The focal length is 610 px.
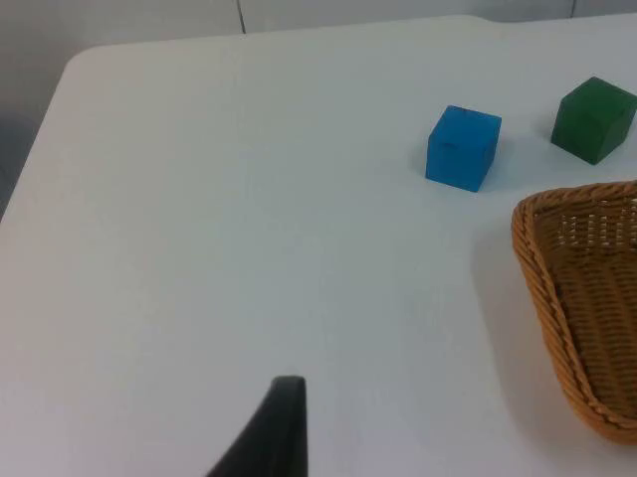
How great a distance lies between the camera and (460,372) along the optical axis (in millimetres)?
434

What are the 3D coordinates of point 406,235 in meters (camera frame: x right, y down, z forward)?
(0.072, -0.013, 0.521)

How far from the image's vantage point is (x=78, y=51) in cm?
74.7

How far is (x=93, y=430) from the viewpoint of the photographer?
0.427m

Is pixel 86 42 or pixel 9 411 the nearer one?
pixel 9 411

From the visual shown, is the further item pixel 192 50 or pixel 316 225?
pixel 192 50

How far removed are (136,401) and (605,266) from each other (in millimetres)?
363

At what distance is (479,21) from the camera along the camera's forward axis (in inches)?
28.74

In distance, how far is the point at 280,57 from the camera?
0.715 meters

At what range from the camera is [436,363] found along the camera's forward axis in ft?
1.443

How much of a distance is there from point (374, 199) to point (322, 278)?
0.329 feet

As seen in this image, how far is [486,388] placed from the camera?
0.424 m

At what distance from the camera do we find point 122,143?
0.633 m

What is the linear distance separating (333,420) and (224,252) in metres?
0.182

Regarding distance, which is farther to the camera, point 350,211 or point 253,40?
point 253,40

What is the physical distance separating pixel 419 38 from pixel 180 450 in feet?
1.742

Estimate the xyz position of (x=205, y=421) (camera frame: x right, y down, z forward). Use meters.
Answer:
(-0.081, 0.120, 0.425)

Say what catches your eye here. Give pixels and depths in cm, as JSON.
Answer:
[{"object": "green cube", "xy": [592, 120], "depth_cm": 53.0}, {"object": "blue cube", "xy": [463, 147], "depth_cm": 51.7}]
